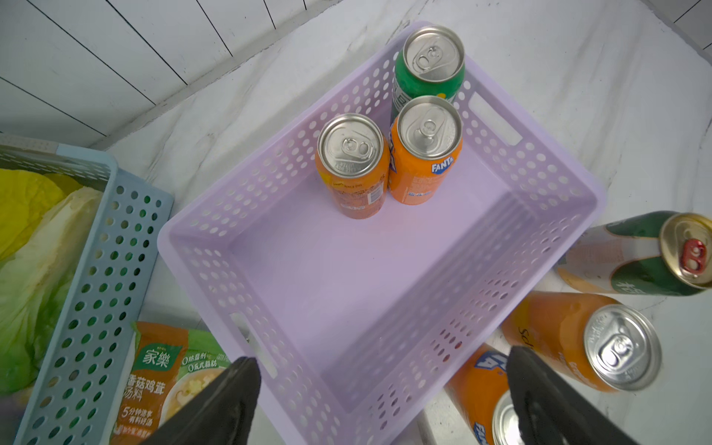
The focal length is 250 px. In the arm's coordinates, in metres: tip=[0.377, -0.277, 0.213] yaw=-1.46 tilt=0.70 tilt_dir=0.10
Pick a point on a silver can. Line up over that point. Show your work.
Silver can: at (621, 343)
Where the gripper would land: (367, 311)
Error right in the image: about 0.179 m
Error up in the image: about -0.011 m
Image right, in the arm's axes = (cos(yaw), sin(yaw)) = (cos(-1.46), sin(-1.46)) = (0.111, -0.994)
Image up, in the arm's axes = (-sin(yaw), cos(yaw)) = (0.994, 0.111)
Move = error right * image right + error up * image up = 0.179 * (0.111, -0.994) + (-0.011) * (0.994, 0.111) = (0.009, -0.179) m
New position = tip + move = (0.377, -0.277) + (0.009, -0.179) = (0.386, -0.456) m
Distance to move = sqrt(0.009^2 + (-0.179)^2) = 0.179 m
Lined up to begin with (within 0.02 m)? 0.179 >= 0.02, so no
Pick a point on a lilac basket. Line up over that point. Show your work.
Lilac basket: at (369, 303)
Where the gripper would land: (367, 311)
Error right in the image: about 0.003 m
Error up in the image: about 0.009 m
Image right, in the arm's axes = (cos(yaw), sin(yaw)) = (cos(-1.46), sin(-1.46)) = (0.111, -0.994)
Image up, in the arm's axes = (-sin(yaw), cos(yaw)) = (0.994, 0.111)
Move = error right * image right + error up * image up = 0.003 * (0.111, -0.994) + 0.009 * (0.994, 0.111) = (0.009, -0.002) m
New position = tip + move = (0.377, -0.277) + (0.009, -0.002) = (0.386, -0.279) m
Distance to move = sqrt(0.009^2 + (-0.002)^2) = 0.009 m
Lined up to begin with (within 0.02 m)? 0.009 < 0.02, so yes
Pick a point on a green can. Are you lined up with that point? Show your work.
Green can: at (431, 56)
Where the gripper would land: (367, 311)
Error right in the image: about 0.055 m
Error up in the image: about 0.209 m
Image right, in the arm's axes = (cos(yaw), sin(yaw)) = (cos(-1.46), sin(-1.46)) = (0.111, -0.994)
Image up, in the arm's axes = (-sin(yaw), cos(yaw)) = (0.994, 0.111)
Move = error right * image right + error up * image up = 0.055 * (0.111, -0.994) + 0.209 * (0.994, 0.111) = (0.214, -0.031) m
New position = tip + move = (0.377, -0.277) + (0.214, -0.031) = (0.591, -0.308) m
Distance to move = sqrt(0.214^2 + (-0.031)^2) = 0.216 m
Lined up (within 0.02 m)? 0.216 >= 0.02, so no
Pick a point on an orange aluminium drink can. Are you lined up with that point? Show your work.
Orange aluminium drink can: at (352, 160)
Where the gripper would land: (367, 311)
Error right in the image: about -0.012 m
Error up in the image: about 0.119 m
Image right, in the arm's axes = (cos(yaw), sin(yaw)) = (cos(-1.46), sin(-1.46)) = (0.111, -0.994)
Image up, in the arm's axes = (-sin(yaw), cos(yaw)) = (0.994, 0.111)
Move = error right * image right + error up * image up = -0.012 * (0.111, -0.994) + 0.119 * (0.994, 0.111) = (0.117, 0.025) m
New position = tip + move = (0.377, -0.277) + (0.117, 0.025) = (0.494, -0.252) m
Distance to move = sqrt(0.117^2 + 0.025^2) = 0.120 m
Lined up (within 0.02 m)? 0.120 >= 0.02, so no
